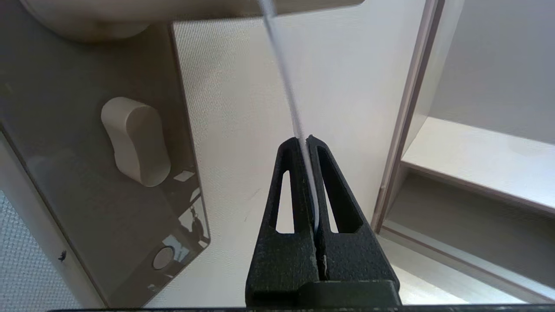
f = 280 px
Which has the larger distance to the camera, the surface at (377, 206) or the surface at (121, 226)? The surface at (377, 206)
